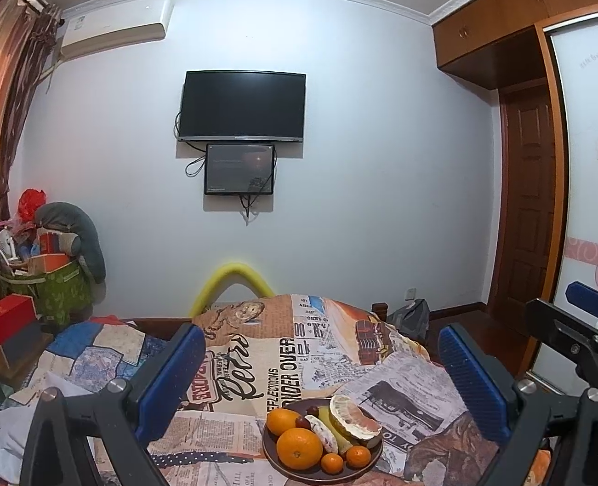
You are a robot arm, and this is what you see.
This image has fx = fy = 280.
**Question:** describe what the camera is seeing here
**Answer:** A bedroom with a plate of fruit on a bed covered in newspaper-print fabric, two dark screens on the far wall, a cluttered pile at left, a wooden door at right, and black and blue gripper fingers in the foreground.

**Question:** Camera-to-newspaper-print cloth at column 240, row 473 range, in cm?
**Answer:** 30.4 centimetres

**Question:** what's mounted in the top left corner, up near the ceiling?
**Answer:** It's a white wall-mounted air conditioner.

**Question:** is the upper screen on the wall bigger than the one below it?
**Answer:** Yes, the upper one is bigger.

